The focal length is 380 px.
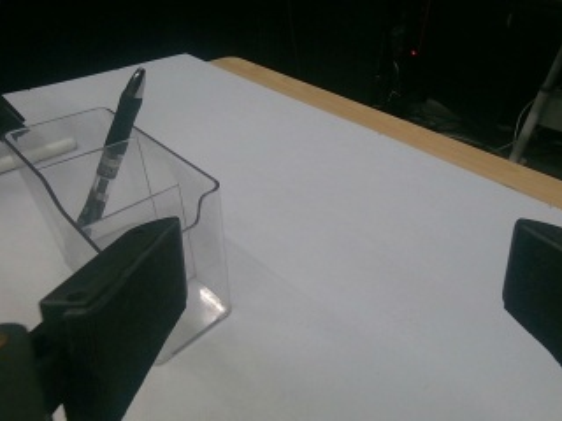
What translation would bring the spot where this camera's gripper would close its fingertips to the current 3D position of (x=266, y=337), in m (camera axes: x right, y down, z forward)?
(-0.024, 0.073, 0.128)

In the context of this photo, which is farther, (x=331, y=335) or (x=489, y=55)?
(x=489, y=55)

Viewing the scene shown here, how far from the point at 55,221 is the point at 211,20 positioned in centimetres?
114.6

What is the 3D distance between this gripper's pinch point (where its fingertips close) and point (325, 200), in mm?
243

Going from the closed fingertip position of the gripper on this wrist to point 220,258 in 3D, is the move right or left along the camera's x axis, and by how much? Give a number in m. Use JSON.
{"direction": "left", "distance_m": 0.049}

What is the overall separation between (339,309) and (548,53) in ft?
6.147

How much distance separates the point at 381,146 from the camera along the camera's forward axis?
0.436 m

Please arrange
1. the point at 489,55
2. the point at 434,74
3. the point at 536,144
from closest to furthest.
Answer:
the point at 489,55 → the point at 536,144 → the point at 434,74

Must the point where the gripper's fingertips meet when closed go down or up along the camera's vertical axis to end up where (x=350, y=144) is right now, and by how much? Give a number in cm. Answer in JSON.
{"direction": "up", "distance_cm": 8.3}

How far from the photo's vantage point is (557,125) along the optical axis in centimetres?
147.8

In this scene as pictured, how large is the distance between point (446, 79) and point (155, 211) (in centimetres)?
214.3

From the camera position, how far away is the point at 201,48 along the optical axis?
1.197 m

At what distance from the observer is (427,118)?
2.147 meters

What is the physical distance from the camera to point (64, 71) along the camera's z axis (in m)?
0.896

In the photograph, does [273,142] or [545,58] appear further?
[545,58]

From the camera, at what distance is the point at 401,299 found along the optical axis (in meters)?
0.264

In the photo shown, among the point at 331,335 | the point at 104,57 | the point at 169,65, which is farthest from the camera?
the point at 104,57

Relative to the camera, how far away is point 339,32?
5.118 feet

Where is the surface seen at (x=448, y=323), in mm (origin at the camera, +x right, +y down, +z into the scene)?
(112, 76, 248)

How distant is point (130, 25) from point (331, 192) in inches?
34.81

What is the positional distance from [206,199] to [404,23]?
2123mm

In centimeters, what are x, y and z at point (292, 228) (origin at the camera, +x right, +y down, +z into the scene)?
(1.0, 1.6, 32.1)

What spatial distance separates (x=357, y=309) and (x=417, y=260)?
2.84 inches

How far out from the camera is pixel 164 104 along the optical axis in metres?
0.509

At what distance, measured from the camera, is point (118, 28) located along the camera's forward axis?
38.08 inches

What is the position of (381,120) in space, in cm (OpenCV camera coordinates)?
(14.5, -12.9, 53.7)

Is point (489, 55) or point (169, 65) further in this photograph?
point (489, 55)
